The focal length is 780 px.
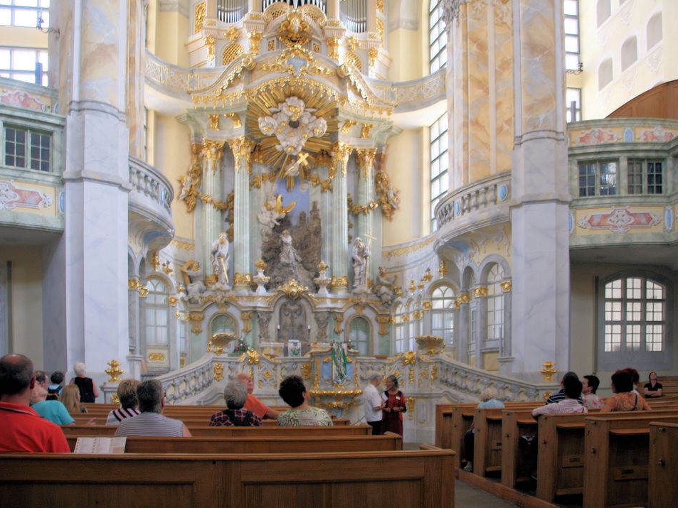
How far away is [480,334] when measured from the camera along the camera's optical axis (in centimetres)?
2146

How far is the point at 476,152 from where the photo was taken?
74.7 ft

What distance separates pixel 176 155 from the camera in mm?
28508

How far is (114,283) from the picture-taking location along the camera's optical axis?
15.7 metres

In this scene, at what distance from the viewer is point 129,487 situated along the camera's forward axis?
3.97m

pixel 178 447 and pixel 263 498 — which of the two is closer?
pixel 263 498

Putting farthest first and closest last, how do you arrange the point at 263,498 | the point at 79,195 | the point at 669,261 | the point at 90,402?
1. the point at 669,261
2. the point at 79,195
3. the point at 90,402
4. the point at 263,498

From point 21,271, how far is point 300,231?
43.5 feet

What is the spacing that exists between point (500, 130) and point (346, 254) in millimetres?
8726

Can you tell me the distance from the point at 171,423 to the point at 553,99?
14745mm

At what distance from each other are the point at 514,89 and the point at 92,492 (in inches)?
667

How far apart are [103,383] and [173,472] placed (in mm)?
11792

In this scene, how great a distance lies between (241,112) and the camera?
27880 mm

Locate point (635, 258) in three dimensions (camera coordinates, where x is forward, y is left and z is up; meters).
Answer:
(19.40, -7.41, -0.11)

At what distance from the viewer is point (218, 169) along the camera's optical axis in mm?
28569

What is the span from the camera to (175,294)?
25.7 meters

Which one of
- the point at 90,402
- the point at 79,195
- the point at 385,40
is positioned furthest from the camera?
the point at 385,40

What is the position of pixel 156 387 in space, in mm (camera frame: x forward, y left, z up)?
(5689, 1333, -979)

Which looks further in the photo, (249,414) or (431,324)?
(431,324)

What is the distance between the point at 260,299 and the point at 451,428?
16286mm

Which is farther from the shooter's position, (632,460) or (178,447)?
(632,460)

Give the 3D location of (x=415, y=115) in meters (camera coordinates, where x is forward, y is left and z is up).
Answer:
(29.17, -2.86, 5.21)

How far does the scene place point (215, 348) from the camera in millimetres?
18582
